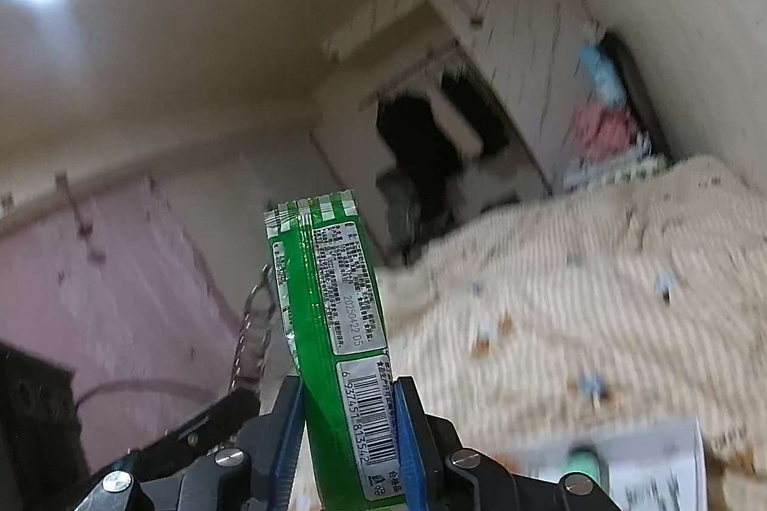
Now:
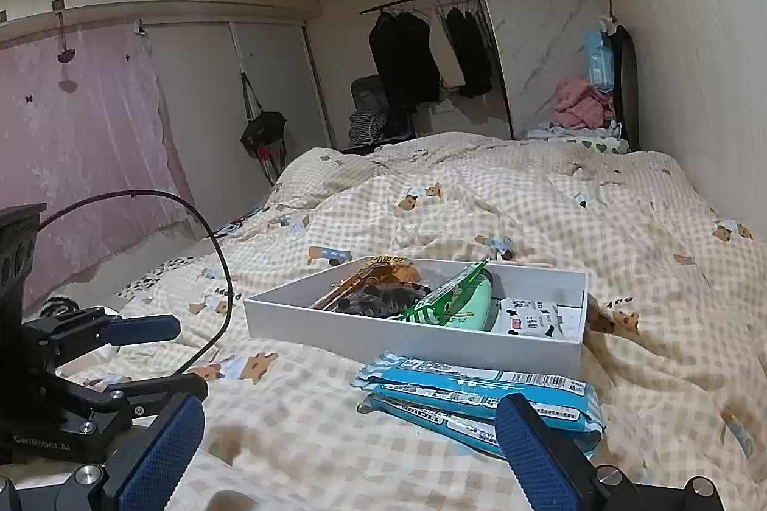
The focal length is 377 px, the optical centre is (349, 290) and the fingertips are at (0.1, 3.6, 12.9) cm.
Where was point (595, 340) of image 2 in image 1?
[713, 495]
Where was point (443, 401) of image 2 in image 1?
out of view
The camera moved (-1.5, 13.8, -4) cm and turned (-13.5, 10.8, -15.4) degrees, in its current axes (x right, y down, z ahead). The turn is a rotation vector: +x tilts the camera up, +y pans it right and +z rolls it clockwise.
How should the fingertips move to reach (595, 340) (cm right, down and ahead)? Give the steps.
In image 1: (713, 495)
Lens distortion: too large to triangulate
Depth by eye ≈ 28.0 cm
Right of the camera ≈ 21.8 cm
Down from the camera ≈ 4.4 cm
From the fingertips = (right, down, depth) − fingertips = (21.8, 4.4, 28.0) − (0.1, 3.6, 12.9) = (21.7, 0.8, 15.1) cm
Would closing now pinch that exact spot? no
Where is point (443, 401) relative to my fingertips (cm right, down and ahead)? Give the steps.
In image 1: out of view, so can't triangulate
Depth by eye ≈ 17.6 cm
Right of the camera ≈ 4.6 cm
Down from the camera ≈ 5.5 cm
From the fingertips = (right, down, depth) − fingertips = (4.6, 5.5, 17.6) − (0.1, 3.6, 12.9) = (4.5, 1.9, 4.7) cm
Would closing now pinch that exact spot? no
